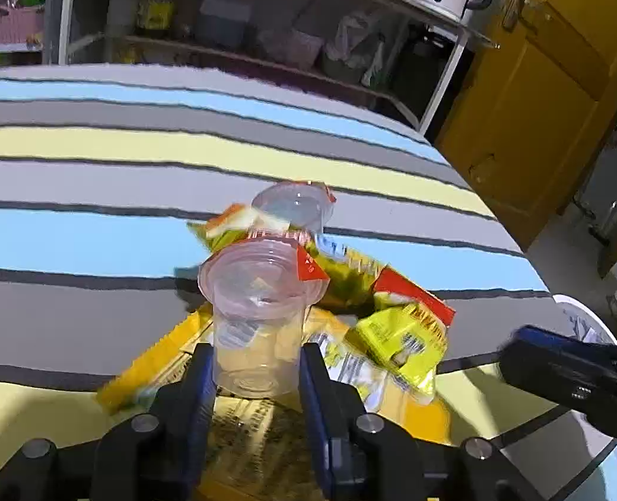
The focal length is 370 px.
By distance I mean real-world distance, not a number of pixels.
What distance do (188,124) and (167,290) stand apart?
177mm

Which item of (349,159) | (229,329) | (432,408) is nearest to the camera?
(229,329)

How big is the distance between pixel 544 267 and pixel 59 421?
202.3cm

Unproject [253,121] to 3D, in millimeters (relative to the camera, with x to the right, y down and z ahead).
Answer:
(-49, -120, 323)

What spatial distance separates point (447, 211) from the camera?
32.7cm

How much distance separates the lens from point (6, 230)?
14.2cm

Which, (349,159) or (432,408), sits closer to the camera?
(432,408)

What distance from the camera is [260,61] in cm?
101.6

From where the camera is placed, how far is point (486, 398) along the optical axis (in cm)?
17.8

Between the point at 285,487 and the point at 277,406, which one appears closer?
the point at 285,487

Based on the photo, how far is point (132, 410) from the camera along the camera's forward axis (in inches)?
4.09

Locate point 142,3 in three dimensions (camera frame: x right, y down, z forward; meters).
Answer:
(-0.474, -0.763, 0.835)

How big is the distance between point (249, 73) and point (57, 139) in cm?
97.8

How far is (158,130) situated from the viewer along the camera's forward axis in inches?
10.18

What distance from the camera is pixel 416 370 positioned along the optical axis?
0.469 feet

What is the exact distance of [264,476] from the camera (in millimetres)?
95

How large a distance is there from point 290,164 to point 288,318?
18.7cm

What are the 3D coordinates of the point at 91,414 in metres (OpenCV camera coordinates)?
(-0.077, 0.060, 0.105)

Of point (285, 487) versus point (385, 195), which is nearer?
point (285, 487)

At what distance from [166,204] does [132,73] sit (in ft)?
0.772

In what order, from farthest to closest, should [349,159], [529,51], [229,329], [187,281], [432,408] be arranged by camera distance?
[529,51] > [349,159] > [187,281] > [432,408] > [229,329]

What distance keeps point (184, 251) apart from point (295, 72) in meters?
1.046

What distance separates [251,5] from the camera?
924 mm
